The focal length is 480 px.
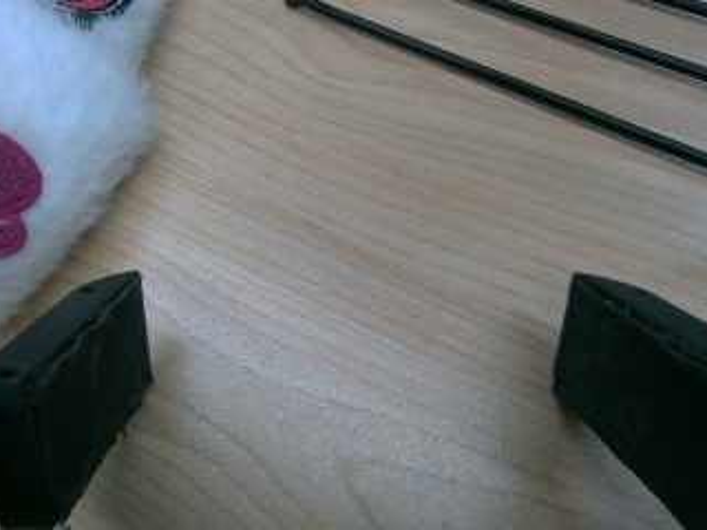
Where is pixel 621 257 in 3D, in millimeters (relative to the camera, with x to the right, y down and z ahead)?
(62, -2, 118)

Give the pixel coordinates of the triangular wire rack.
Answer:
[549,100]

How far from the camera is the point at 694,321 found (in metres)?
0.073

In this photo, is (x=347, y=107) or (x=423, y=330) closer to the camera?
(x=423, y=330)

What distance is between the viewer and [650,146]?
5.32 inches

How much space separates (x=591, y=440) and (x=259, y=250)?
0.259ft

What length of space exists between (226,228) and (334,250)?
0.027m

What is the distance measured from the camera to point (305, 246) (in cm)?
11.3

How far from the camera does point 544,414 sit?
0.099m

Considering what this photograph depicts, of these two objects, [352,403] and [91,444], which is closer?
[91,444]

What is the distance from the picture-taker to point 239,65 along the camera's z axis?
14.1 centimetres

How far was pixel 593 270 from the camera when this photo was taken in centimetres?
11.6

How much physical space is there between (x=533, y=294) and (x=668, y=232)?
0.129ft

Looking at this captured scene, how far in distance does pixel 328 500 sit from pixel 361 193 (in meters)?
0.070

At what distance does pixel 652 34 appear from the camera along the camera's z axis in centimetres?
15.7

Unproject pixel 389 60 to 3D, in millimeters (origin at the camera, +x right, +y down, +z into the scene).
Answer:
(11, -61, 145)

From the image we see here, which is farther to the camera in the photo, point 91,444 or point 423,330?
point 423,330

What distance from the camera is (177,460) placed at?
8.9 centimetres
